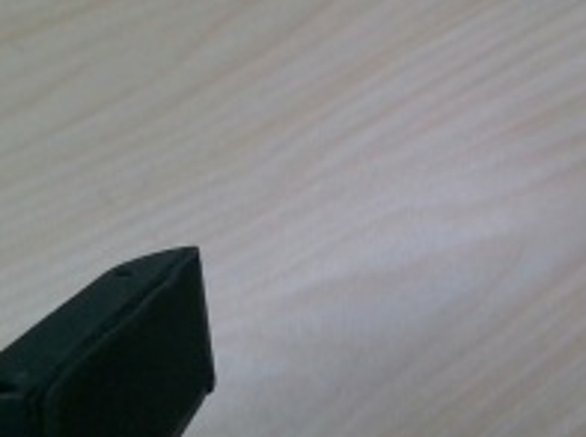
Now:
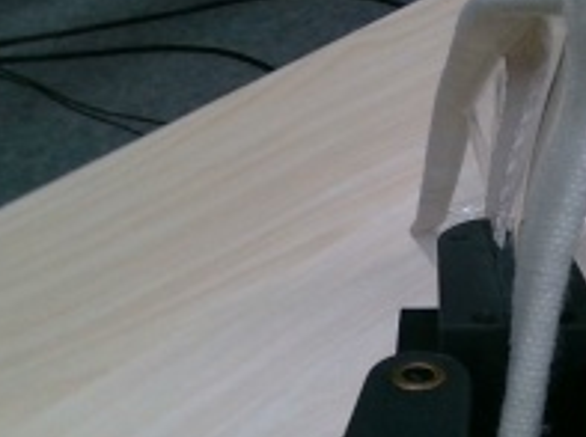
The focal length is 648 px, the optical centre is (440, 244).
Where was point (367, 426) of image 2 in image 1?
on the gripper
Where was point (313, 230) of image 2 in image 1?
out of view
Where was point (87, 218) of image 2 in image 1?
out of view
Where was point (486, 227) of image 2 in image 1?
out of view
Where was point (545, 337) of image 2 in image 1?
out of view
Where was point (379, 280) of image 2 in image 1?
out of view
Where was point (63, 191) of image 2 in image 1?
out of view
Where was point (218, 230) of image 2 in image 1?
out of view
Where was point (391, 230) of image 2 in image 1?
out of view
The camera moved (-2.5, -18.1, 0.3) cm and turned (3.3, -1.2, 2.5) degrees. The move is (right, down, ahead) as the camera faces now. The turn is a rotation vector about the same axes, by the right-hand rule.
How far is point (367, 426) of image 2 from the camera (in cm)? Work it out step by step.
In image 1: it moves with the camera, so can't triangulate
Depth ≈ 6.7 cm
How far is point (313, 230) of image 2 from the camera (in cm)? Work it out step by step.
In image 1: out of view, so can't triangulate
Depth ≈ 31.0 cm
